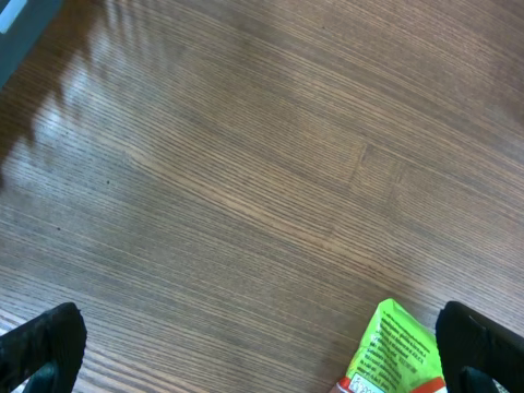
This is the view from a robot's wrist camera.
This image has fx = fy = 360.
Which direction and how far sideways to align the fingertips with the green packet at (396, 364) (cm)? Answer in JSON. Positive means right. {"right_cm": 9.6}
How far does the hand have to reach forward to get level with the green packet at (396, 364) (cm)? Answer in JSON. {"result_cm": 10.4}
